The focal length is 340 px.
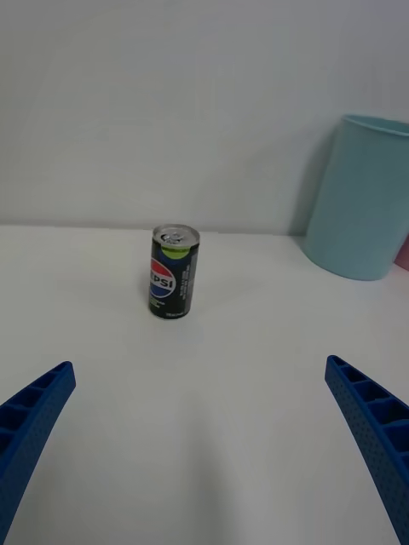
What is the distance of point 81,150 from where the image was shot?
504mm

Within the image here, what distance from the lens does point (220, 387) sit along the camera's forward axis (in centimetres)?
30.4

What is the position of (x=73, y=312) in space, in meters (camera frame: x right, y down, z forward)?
(-0.146, 0.044, 0.377)

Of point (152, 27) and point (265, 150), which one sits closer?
point (152, 27)

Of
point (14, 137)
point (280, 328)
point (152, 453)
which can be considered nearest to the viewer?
point (152, 453)

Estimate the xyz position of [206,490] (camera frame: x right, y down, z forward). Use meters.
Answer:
(0.002, 0.145, 0.223)

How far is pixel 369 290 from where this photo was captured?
1.684 ft

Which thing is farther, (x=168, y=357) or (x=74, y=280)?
(x=74, y=280)

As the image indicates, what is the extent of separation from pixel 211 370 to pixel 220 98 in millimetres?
396

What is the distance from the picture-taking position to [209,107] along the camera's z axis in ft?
1.645

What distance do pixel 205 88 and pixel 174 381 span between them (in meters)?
0.413

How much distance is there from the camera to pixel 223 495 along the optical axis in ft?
0.727

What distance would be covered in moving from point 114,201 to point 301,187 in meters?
0.327

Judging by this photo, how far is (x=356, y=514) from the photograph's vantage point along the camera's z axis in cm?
22.2

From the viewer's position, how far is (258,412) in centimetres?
28.5

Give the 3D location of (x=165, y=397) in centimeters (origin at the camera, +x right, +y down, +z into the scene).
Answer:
(-3.2, 10.6, 28.8)

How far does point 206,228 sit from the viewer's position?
2.010ft

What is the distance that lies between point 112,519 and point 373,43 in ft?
2.125

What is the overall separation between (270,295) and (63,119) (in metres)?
0.388

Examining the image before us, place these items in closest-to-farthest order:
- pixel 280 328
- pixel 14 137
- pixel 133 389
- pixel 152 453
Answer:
pixel 152 453 < pixel 133 389 < pixel 280 328 < pixel 14 137

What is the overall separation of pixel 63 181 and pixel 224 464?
1.529ft

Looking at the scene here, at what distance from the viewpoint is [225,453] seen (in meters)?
0.248
